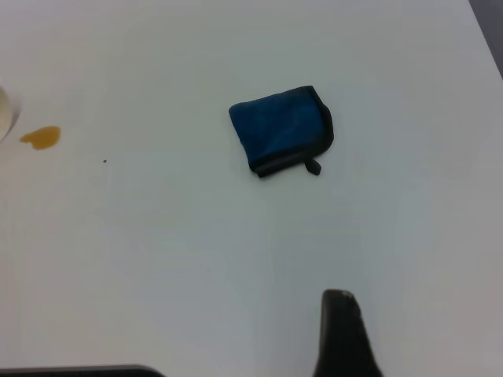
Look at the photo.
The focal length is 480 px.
### To guard the dark blue rag against a sideways collision with the stain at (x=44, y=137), on which side of the dark blue rag should a bumper go, right or left?
left

### If you removed whichever of the dark blue rag or the stain is further right in the image, which would remain?
the stain

